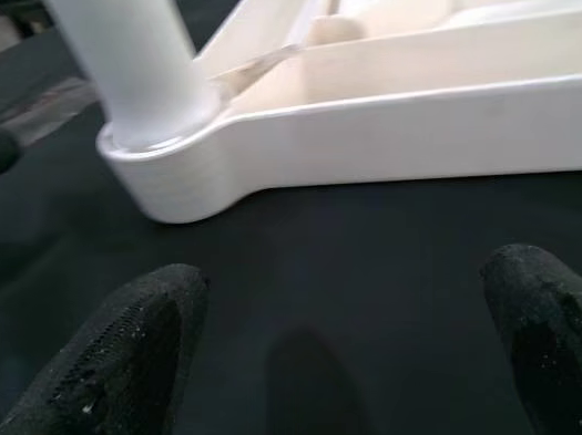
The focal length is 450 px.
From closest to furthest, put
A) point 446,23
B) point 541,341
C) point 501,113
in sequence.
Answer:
point 541,341
point 501,113
point 446,23

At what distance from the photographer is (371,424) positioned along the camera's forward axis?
0.392ft

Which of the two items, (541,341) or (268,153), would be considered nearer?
(541,341)

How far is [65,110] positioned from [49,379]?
1.026 ft

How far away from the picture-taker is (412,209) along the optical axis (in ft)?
0.568

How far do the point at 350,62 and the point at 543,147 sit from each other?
0.280ft

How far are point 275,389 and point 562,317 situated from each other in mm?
88

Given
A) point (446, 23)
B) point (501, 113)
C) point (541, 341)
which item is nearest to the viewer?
point (541, 341)

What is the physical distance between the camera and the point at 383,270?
15.6 cm

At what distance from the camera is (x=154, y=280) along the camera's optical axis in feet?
0.281

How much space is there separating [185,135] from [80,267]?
7.5 cm

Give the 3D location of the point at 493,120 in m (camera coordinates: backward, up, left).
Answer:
(-0.150, 0.033, -0.068)

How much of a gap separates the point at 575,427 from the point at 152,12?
0.160 metres

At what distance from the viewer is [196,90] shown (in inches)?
6.83

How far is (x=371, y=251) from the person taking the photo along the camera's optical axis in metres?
0.163

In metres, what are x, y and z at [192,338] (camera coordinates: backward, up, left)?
(-0.089, -0.024, 0.019)

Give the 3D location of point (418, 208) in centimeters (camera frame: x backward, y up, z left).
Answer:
(-17.3, 0.3, -4.9)

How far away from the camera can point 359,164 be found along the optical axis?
176 millimetres

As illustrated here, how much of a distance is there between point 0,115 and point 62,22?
9.93 inches

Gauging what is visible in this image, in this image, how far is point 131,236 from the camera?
202 millimetres

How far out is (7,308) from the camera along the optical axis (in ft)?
0.610

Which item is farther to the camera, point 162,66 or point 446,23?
point 446,23
